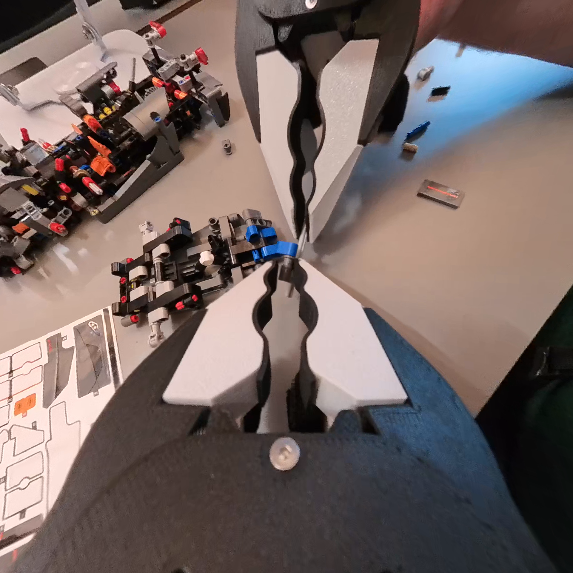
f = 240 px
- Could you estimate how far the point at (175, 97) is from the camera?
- From where the picture was taken, the point at (175, 97) is about 274mm away.
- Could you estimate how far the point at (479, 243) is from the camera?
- From where the picture was taken, the point at (479, 243) is about 178mm away.
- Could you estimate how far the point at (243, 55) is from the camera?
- From where the picture was taken, the point at (243, 55) is about 132mm away.
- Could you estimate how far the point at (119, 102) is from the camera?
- From where the picture was taken, the point at (119, 102) is about 228mm away.
